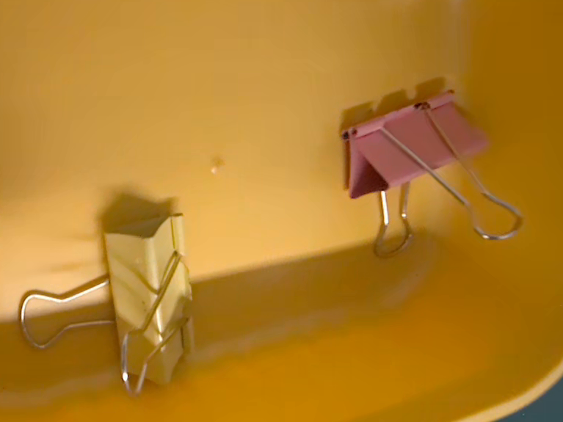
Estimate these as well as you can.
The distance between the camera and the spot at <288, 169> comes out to 200 mm.
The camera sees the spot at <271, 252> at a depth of 202 mm.
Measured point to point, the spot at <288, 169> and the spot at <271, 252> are 30 mm apart.
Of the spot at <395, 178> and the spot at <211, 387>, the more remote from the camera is the spot at <395, 178>.
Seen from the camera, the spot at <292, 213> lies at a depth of 205 mm.
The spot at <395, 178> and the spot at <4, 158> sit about 138 mm from each other.
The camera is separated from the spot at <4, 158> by 133 mm.
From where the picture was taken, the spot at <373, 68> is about 215 mm away.
